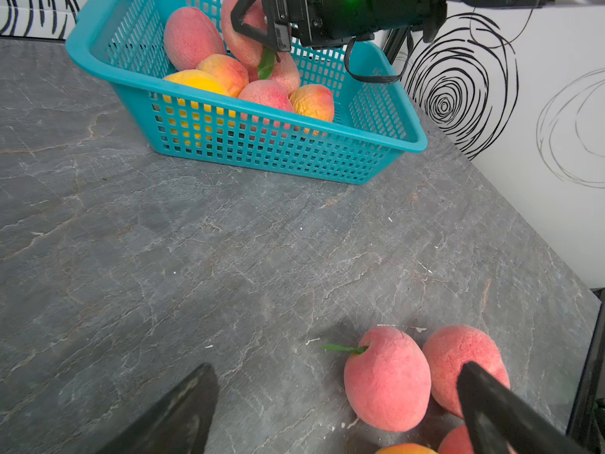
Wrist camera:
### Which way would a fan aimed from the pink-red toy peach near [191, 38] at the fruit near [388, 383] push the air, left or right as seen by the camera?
right

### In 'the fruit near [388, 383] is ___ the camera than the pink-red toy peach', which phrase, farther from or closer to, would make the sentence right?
closer to

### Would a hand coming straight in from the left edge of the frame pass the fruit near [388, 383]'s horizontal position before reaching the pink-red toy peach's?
no

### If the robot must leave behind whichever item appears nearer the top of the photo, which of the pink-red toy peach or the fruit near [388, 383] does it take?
the fruit

